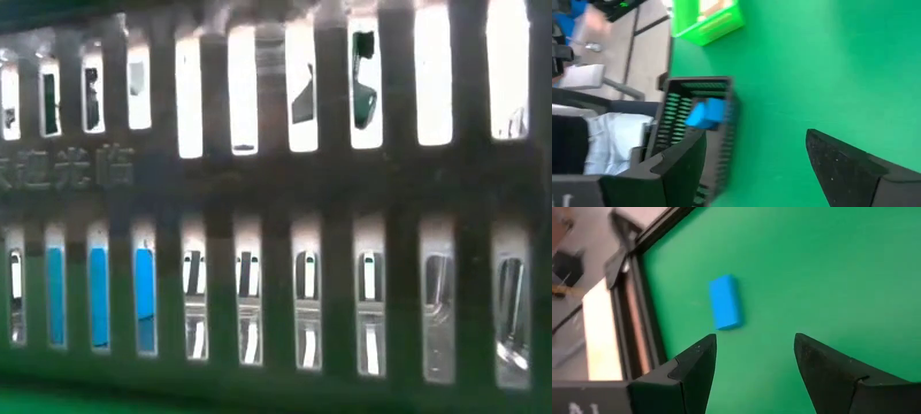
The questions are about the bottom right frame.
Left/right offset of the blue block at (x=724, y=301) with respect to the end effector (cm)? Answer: Maybe 2.6 cm to the left.
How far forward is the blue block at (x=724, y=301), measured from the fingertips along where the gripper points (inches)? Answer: Still 4.4 in.
